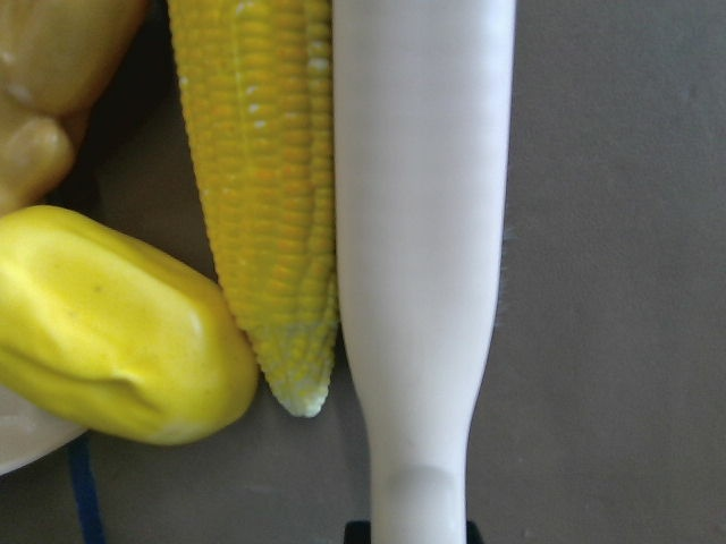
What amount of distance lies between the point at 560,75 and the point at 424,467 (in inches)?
4.88

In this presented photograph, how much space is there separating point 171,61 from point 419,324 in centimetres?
12.7

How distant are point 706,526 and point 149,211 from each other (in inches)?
8.86

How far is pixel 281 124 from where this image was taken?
0.417 feet

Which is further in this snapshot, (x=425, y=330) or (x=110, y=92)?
(x=110, y=92)

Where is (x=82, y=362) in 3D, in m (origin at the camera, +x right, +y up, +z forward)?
(-0.075, -0.024, 0.139)

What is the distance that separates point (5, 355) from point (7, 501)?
0.367 feet

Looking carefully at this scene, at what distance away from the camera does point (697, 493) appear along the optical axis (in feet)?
0.594

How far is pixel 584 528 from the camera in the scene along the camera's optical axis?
188 millimetres

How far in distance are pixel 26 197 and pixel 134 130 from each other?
41 millimetres

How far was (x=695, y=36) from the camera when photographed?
157 millimetres

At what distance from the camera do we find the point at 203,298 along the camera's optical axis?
15.3 centimetres

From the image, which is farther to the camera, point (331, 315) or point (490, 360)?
point (490, 360)

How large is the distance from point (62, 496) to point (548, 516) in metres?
0.188

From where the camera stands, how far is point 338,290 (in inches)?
5.08

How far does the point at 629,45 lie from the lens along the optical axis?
159mm

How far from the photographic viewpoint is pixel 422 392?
11.5cm

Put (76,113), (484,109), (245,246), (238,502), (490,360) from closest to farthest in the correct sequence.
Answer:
(484,109) < (245,246) < (76,113) < (490,360) < (238,502)

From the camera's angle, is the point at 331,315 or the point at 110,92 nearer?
the point at 331,315

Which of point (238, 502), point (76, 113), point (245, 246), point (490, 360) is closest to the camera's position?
point (245, 246)

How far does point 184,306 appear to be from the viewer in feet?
0.488

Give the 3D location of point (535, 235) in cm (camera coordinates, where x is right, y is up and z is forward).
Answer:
(5.6, 1.2, 17.2)

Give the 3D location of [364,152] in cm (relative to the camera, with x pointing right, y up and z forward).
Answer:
(0.0, 2.5, 11.3)
